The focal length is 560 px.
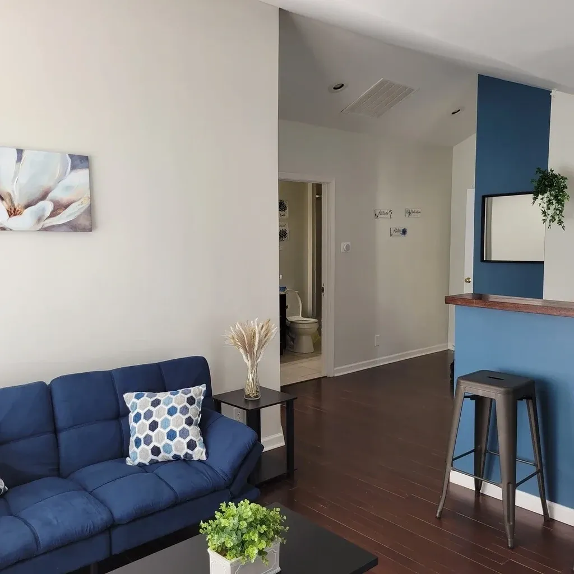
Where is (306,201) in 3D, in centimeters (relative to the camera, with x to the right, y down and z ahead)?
(28, -122, 804)

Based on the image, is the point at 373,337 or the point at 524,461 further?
the point at 373,337

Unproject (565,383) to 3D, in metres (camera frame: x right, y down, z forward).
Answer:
(1.42, 0.49, 2.86)

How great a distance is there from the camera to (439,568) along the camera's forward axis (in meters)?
2.51

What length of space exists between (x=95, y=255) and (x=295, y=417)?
7.58 ft

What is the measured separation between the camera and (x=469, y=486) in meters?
3.33

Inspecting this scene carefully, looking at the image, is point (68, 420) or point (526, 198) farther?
point (526, 198)

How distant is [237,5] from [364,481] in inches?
119

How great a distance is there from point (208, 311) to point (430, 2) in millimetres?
2128

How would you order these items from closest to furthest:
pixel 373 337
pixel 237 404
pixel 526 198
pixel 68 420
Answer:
1. pixel 68 420
2. pixel 237 404
3. pixel 526 198
4. pixel 373 337

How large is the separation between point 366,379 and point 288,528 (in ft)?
12.7

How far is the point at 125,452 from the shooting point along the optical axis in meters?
2.88

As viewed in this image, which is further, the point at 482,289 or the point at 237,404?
the point at 482,289

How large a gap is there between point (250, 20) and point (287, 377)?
358cm

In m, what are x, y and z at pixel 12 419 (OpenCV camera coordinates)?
(-1.25, 0.60, 2.57)

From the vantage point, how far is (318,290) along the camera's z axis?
7977 millimetres

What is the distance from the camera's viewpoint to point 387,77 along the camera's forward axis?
4.89 metres

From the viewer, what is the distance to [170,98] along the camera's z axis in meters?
3.27

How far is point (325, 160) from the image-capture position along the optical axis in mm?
5699

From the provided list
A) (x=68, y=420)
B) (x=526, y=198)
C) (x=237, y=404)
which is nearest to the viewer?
(x=68, y=420)

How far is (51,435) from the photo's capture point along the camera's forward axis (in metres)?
2.68

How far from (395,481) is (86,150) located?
2.62 metres

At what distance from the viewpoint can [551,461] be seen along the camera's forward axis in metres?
2.93
